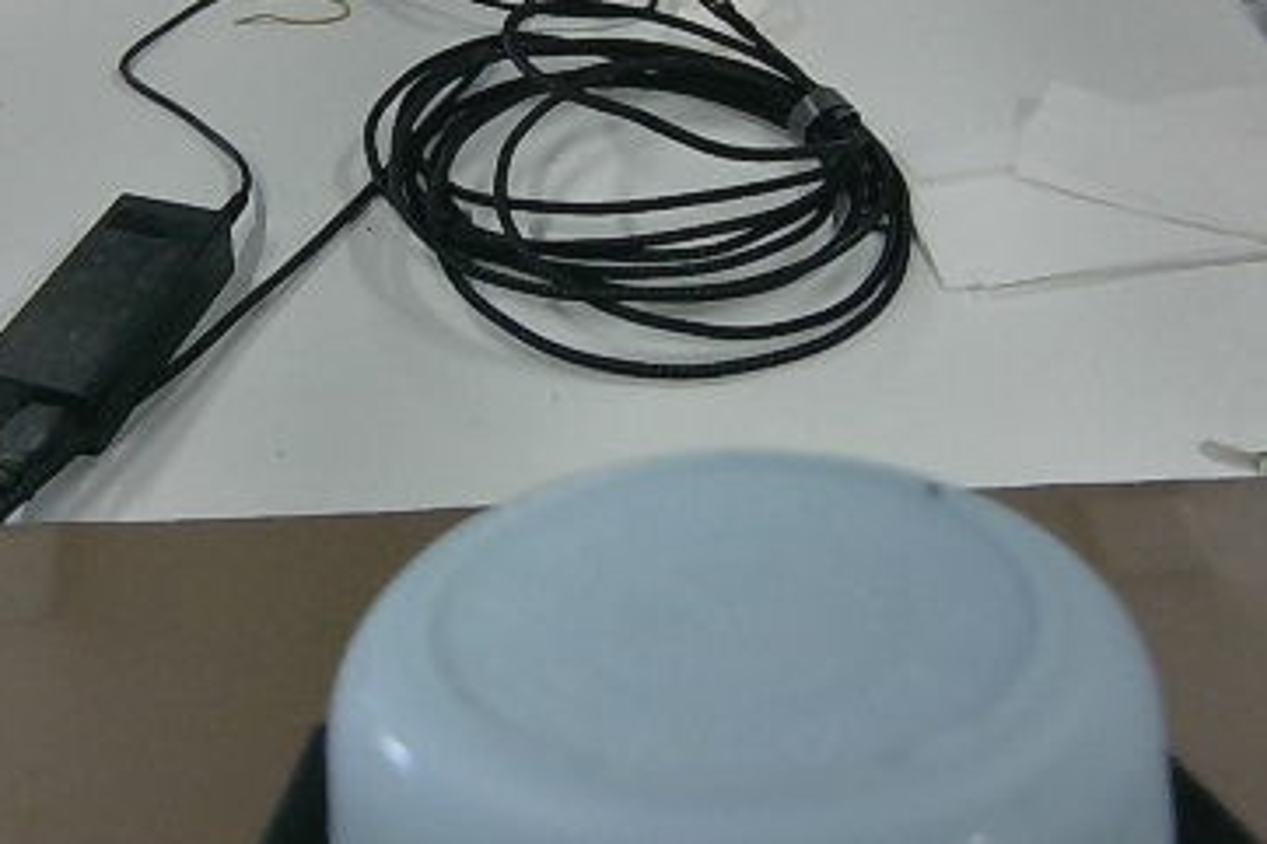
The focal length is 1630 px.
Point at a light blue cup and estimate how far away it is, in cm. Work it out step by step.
Position in the image: (729, 751)
Edges: (330, 752), (1163, 752)
Size in pixels = 1163 - 330 = 833 px
Physical size ≈ 6.0 cm
Depth = focal length * physical size / size in pixels = 1630 * 6.0 / 833 = 11.7 cm
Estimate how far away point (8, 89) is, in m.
0.73
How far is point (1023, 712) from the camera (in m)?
0.11
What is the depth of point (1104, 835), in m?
0.11
